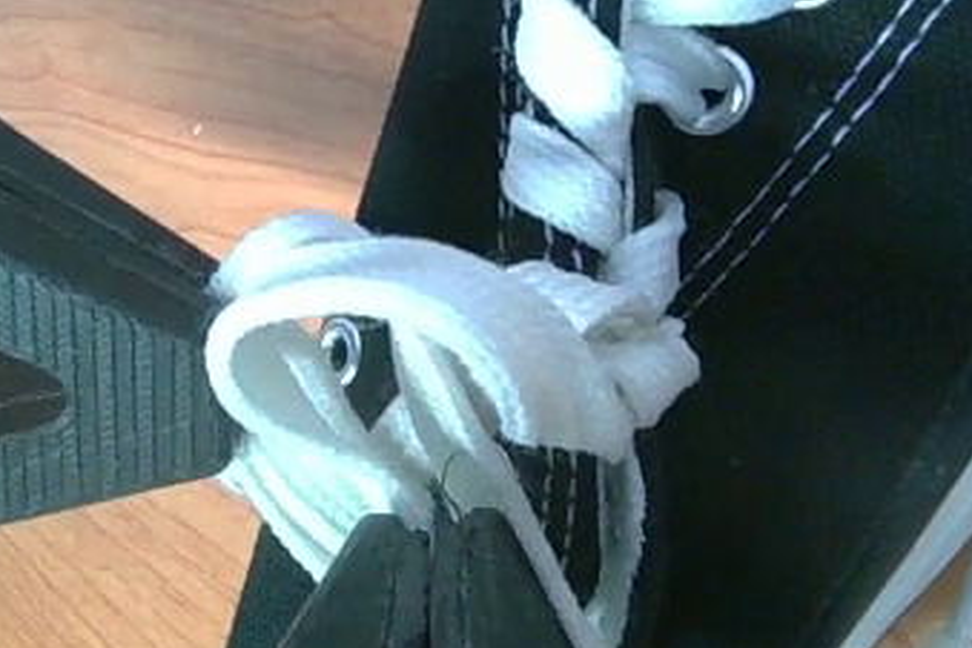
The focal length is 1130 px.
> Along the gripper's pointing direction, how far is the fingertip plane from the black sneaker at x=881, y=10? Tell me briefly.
To be level with the black sneaker at x=881, y=10, the gripper must still advance 2.9cm.
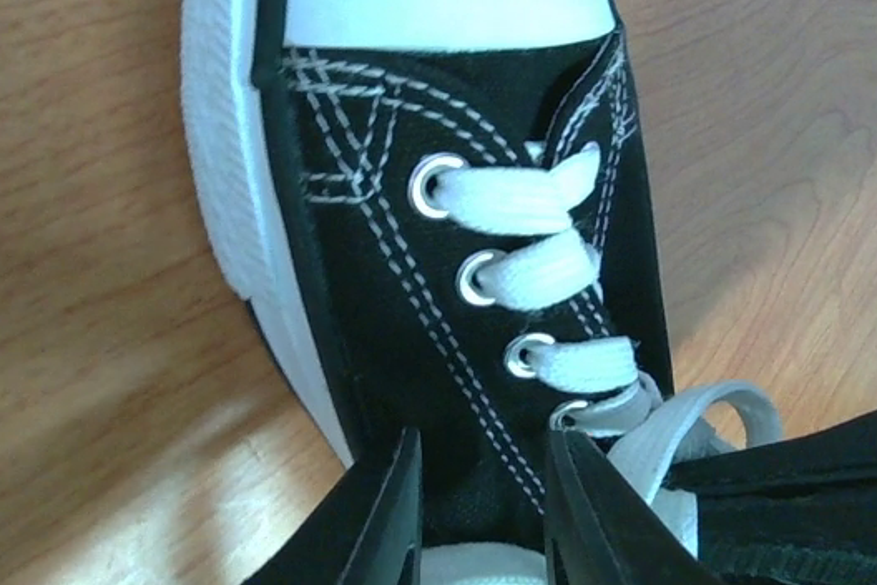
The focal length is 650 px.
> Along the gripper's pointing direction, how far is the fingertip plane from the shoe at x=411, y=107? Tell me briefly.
To be level with the shoe at x=411, y=107, the gripper must still advance 1.3cm.
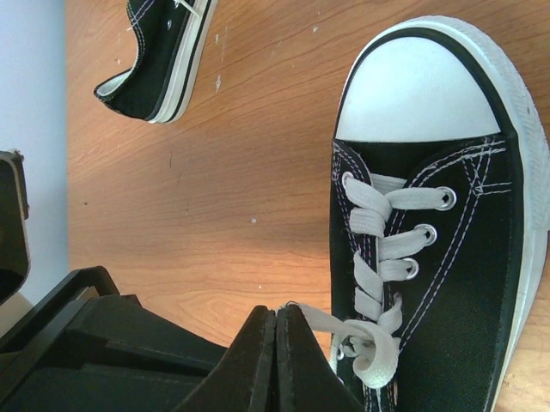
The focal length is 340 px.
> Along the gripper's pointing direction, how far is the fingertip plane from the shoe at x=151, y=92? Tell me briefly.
To be level with the shoe at x=151, y=92, the gripper must still advance 23.5cm.
